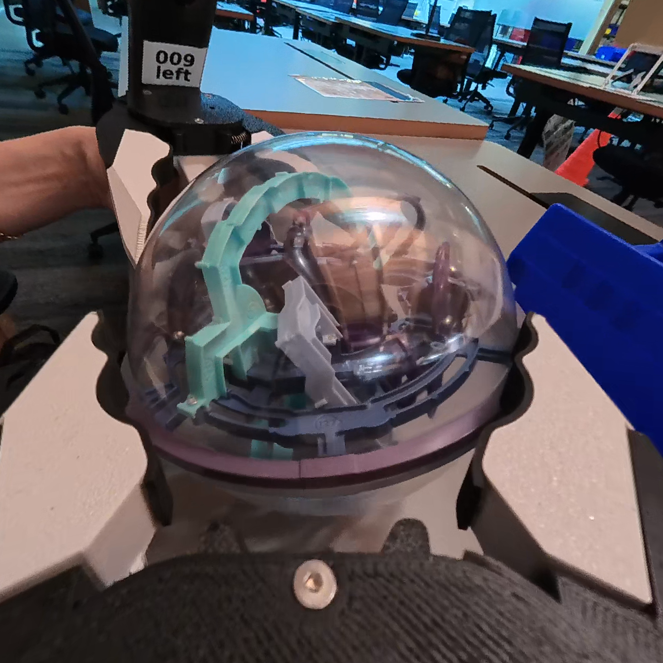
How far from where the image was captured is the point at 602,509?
0.065m

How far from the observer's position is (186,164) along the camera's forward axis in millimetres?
232

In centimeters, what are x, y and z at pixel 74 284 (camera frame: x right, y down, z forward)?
(-95.6, -18.0, 132.2)

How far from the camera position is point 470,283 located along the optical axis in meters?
0.117

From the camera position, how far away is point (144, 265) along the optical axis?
5.05 inches

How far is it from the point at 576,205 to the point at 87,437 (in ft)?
2.412

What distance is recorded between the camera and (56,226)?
61.72 inches

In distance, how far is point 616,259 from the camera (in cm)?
25.2

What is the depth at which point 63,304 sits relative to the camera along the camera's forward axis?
4.058 ft

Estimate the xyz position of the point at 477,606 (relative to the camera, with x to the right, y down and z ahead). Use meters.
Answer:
(0.019, 0.035, 0.049)

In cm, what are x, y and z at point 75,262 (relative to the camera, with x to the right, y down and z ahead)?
(-101.6, -27.7, 140.7)

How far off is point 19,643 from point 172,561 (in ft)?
0.065

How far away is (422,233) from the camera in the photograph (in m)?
0.118

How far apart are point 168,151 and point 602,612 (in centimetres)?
24.0

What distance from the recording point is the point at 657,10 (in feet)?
4.747

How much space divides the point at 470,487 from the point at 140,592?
57 mm

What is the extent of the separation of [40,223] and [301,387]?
1.016ft
